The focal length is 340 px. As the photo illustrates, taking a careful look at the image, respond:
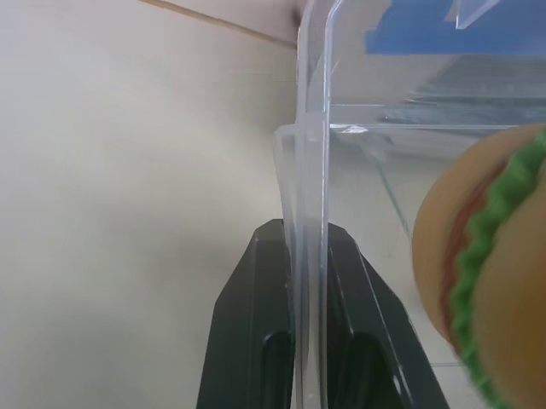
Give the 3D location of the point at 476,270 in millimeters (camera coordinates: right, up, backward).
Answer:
(44, -14, -72)

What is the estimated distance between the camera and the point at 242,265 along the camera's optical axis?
7.1cm

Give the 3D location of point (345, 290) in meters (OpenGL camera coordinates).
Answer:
(0.014, -0.016, -0.064)

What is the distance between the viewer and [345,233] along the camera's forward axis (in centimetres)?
7.8

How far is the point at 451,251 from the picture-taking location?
0.082 m

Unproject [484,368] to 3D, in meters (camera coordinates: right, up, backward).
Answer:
(0.047, -0.037, -0.075)

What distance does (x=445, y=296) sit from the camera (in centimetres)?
8.3

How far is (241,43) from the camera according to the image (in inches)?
9.56

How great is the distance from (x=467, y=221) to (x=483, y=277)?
16 mm

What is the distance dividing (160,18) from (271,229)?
21.5 centimetres

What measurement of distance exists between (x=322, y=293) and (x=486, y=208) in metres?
0.043

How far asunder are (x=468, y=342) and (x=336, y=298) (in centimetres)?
3.9

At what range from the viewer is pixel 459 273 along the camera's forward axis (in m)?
0.077

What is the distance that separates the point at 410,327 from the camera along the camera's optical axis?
61 millimetres

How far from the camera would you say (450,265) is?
0.268 feet

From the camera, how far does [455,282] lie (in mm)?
79
